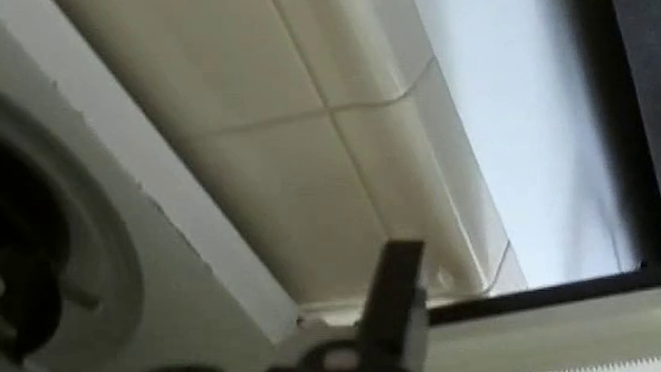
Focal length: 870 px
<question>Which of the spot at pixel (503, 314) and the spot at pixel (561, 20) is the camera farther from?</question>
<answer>the spot at pixel (561, 20)</answer>
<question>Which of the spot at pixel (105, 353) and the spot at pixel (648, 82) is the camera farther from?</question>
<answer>the spot at pixel (648, 82)</answer>
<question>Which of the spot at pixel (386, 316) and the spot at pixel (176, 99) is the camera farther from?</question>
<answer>the spot at pixel (176, 99)</answer>
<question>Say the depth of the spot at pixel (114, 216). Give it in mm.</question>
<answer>about 576 mm</answer>
